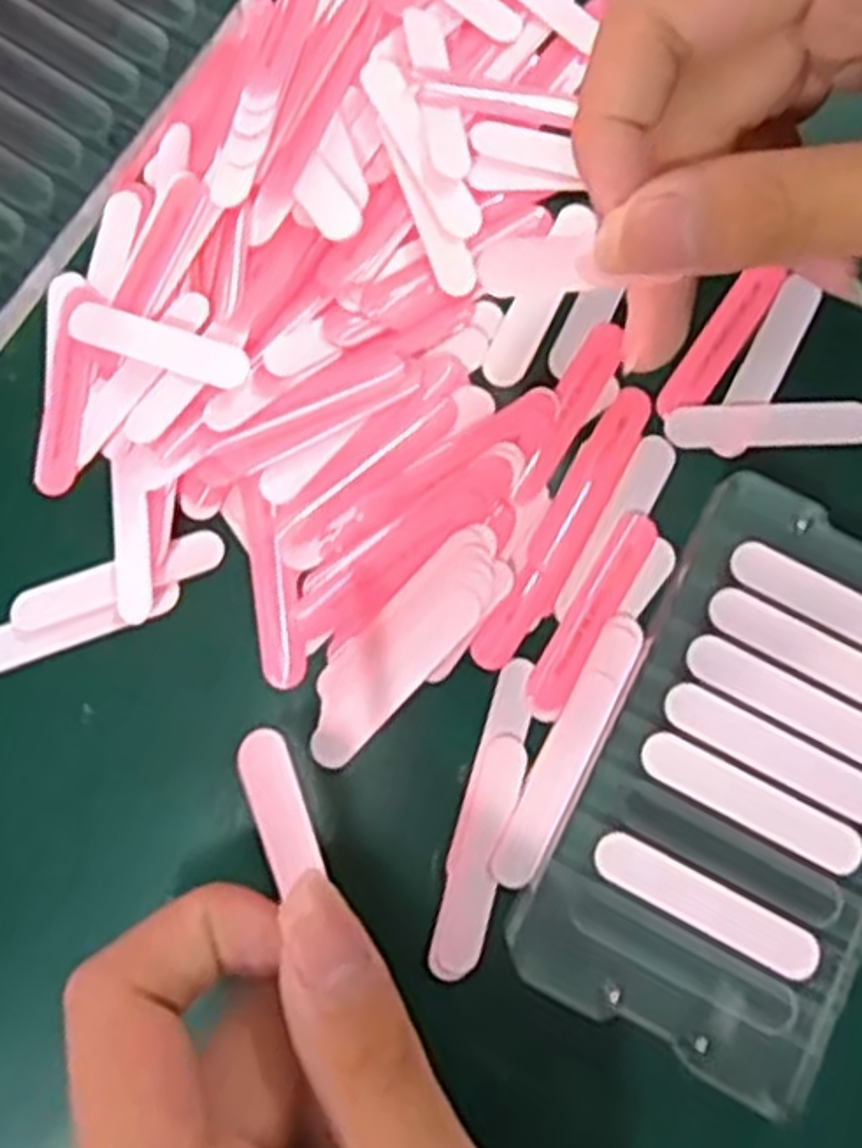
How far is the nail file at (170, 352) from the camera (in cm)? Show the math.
Edges: (70, 315), (246, 376)
Actual size ≈ 4.4 cm
Size in pixels = √((246 - 70)² + (376 - 315)²) = 186 px
Focal length ≈ 1090 px
Distance = focal length · actual size / size in pixels = 1090 · 4.4 / 186 = 25.8 cm
